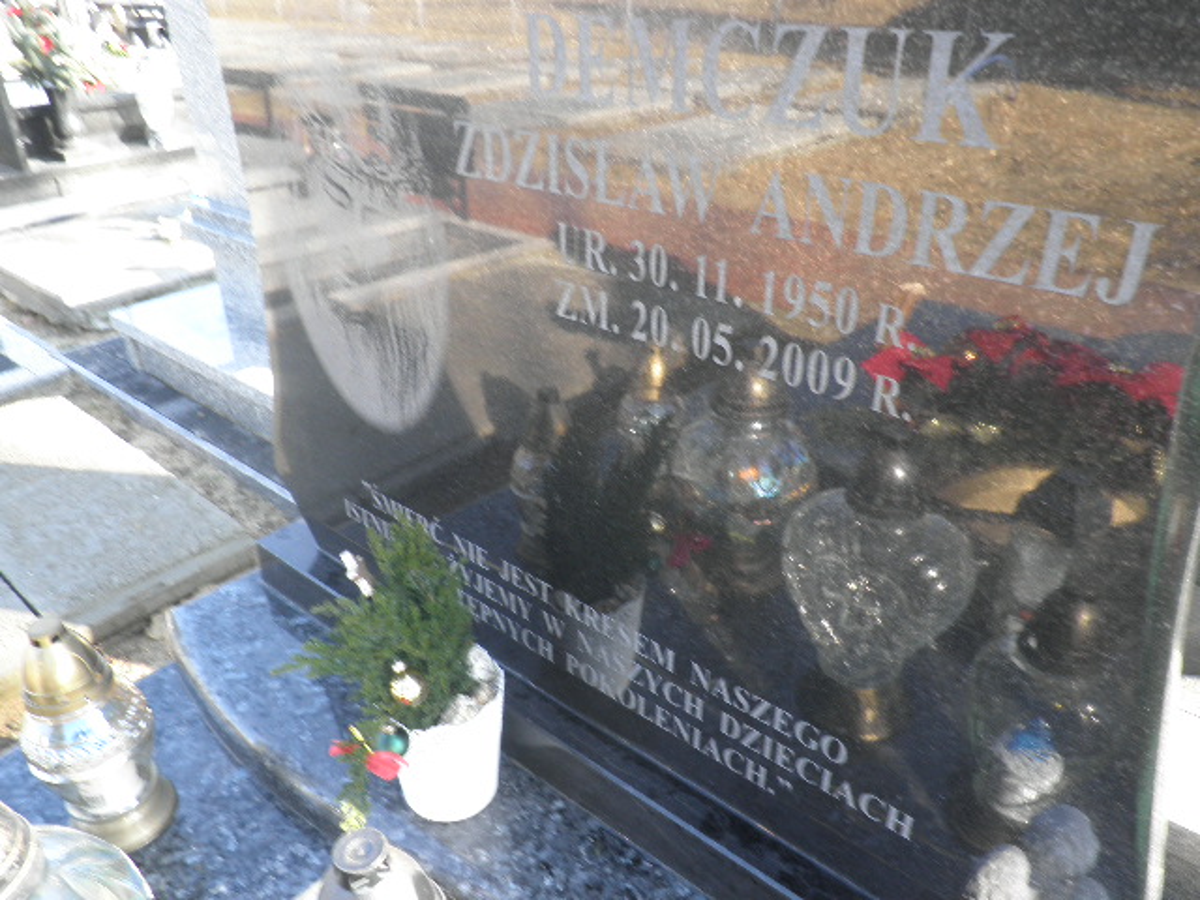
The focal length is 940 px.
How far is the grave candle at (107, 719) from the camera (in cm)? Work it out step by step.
Opposite edges: (28, 633), (175, 816)
Actual span: about 23.9 cm
Apparent span = sqrt((175 - 28)^2 + (816 - 633)^2) = 235 px
Depth = focal length * actual span / apparent span = 940 * 23.9 / 235 = 95.6 cm
